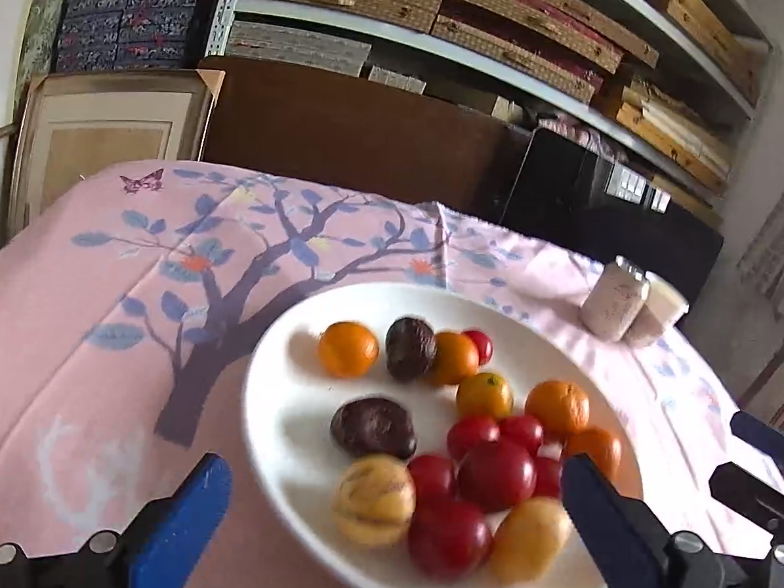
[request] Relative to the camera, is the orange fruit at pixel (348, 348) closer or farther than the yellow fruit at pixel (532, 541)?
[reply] Farther
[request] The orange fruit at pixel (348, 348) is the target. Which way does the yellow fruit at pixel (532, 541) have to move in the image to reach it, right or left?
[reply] Left
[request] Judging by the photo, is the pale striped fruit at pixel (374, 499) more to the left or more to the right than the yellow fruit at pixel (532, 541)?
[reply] Left
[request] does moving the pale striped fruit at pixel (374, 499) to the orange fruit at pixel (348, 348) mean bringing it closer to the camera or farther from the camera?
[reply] Farther
